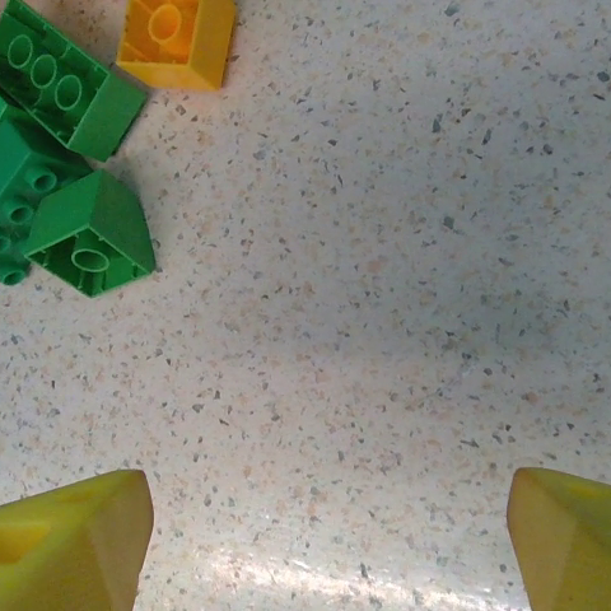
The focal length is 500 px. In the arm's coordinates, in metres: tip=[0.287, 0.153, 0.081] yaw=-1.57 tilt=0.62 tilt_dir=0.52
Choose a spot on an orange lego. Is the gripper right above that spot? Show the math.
Orange lego: at (173, 45)
Spot straight below the gripper: (402, 433)
Gap right in the picture ≈ -0.071 m
Gap up in the picture ≈ 0.133 m
Picture right, in the arm's axes = (cos(yaw), sin(yaw)) = (cos(-1.57), sin(-1.57)) = (0.001, -1.000)
Picture up, in the arm's axes = (-sin(yaw), cos(yaw)) = (1.000, 0.001)
Move = gap right × picture right + gap up × picture up = -0.071 × (0.001, -1.000) + 0.133 × (1.000, 0.001) = (0.133, 0.071) m
Goal = tip + move = (0.287, 0.153) + (0.133, 0.071) = (0.420, 0.224) m
Length of the move = √(0.133² + 0.071²) = 0.151 m
Lined up (within 0.02 m)? 0.151 ≥ 0.02, so no
